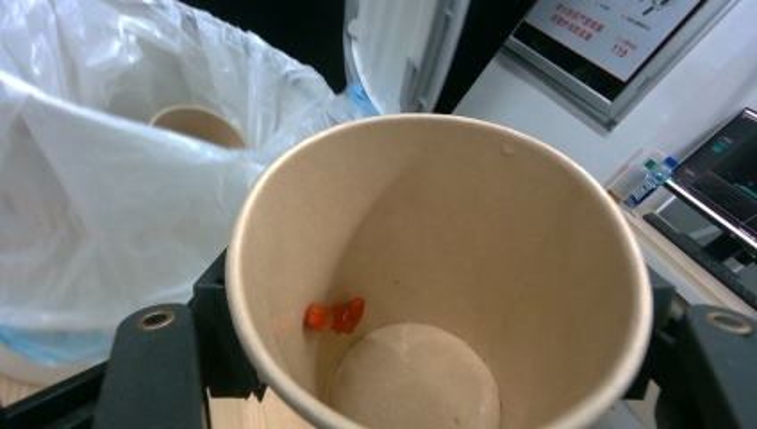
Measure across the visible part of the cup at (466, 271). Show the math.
True size ≈ 7.3 cm
Edge pixels: (227, 271), (645, 271)
Apparent size = 645 - 227 = 418 px
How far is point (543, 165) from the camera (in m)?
0.090
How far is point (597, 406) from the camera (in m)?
0.053
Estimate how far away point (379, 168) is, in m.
0.104
